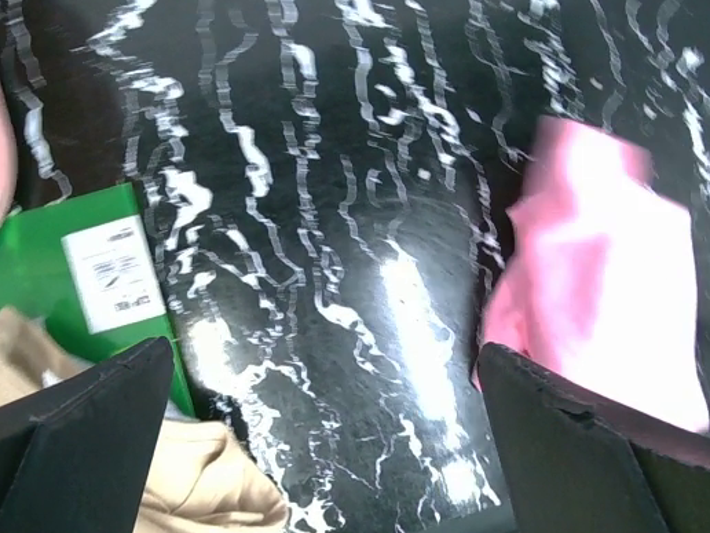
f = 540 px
Question: Say the depth of the spot at pixel <666, 332>.
Answer: 38.2 cm

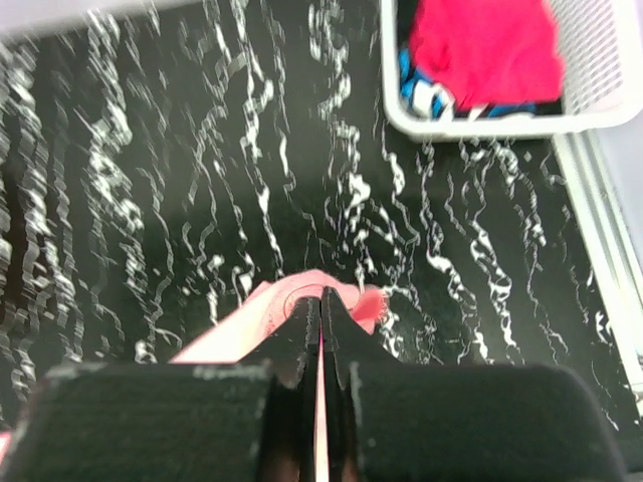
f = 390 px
Question: Say the depth of the spot at pixel <369, 113>.
Answer: 53.3 cm

